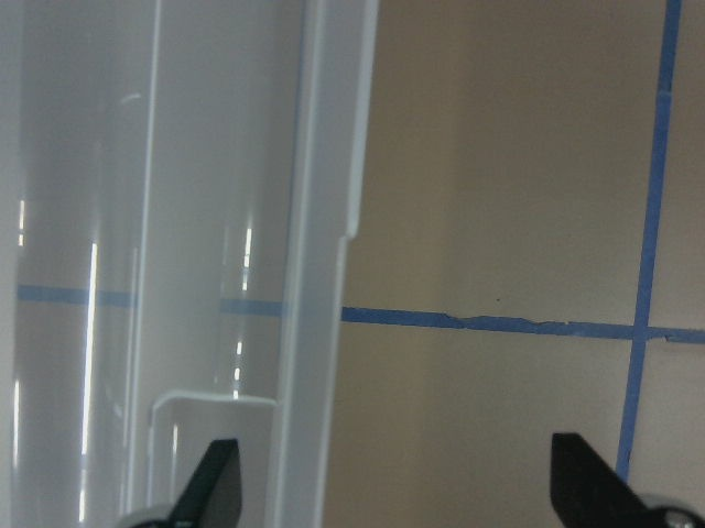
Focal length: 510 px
For this image, determine the depth of pixel <181, 87>.
(A) 46.6 centimetres
(B) 32.5 centimetres
(C) 15.8 centimetres
(D) 22.7 centimetres
Answer: (B) 32.5 centimetres
Work out how far pixel <94, 460> is from the camera's viewpoint.
(A) 34.5 centimetres
(B) 19.6 centimetres
Answer: (A) 34.5 centimetres
What depth does the camera see pixel <393, 375> at?
(A) 35.0 centimetres
(B) 8.5 centimetres
(C) 21.8 centimetres
(D) 13.6 centimetres
Answer: (A) 35.0 centimetres
How far does the camera sit from pixel <24, 63>?
(A) 31.9 centimetres
(B) 143.6 centimetres
(C) 67.7 centimetres
Answer: (A) 31.9 centimetres
How far off is pixel <186, 461> from whoever took this picture?
(A) 34.8 centimetres
(B) 52.0 centimetres
Answer: (A) 34.8 centimetres
How much distance separates the camera from pixel <507, 85>?
(A) 33.5 centimetres
(B) 72.0 centimetres
(C) 154.8 centimetres
Answer: (A) 33.5 centimetres
